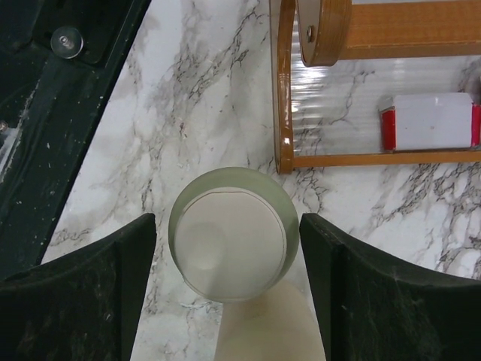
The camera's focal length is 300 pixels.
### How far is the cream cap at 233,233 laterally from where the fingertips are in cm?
0.3 centimeters right, roughly.

